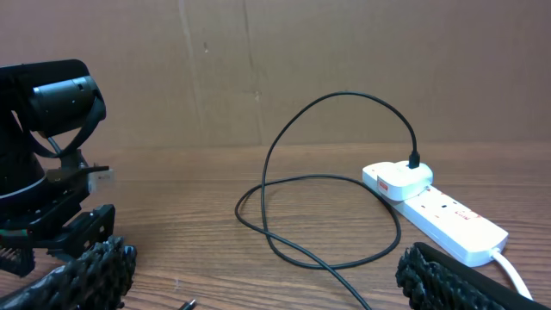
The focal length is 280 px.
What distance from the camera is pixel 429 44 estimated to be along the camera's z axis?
1.655 ft

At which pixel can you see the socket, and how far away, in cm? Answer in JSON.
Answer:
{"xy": [448, 220], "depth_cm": 32.7}

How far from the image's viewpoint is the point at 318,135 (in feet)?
2.046

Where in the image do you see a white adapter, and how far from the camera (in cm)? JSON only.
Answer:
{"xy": [398, 182], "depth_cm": 36.9}

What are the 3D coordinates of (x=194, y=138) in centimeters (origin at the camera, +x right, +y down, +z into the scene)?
(-19.5, -3.9, 69.3)

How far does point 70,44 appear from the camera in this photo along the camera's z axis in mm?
650

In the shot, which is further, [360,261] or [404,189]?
[404,189]

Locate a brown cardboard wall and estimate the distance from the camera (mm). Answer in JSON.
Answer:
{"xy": [259, 68], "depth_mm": 586}

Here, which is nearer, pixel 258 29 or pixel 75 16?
pixel 258 29

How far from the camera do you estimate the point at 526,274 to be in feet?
0.919

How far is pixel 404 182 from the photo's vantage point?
0.366m

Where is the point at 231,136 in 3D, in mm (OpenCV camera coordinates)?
(-99, -42, 669)

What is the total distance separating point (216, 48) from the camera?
0.586m

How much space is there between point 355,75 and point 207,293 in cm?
46.0

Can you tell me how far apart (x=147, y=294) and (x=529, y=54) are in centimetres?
69.4

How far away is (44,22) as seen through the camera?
0.639 metres

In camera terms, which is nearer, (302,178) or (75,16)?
(302,178)

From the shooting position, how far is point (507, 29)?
472 millimetres

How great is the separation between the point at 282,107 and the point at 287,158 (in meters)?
0.114

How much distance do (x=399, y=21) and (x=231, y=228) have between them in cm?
45.9

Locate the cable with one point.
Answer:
(327, 176)
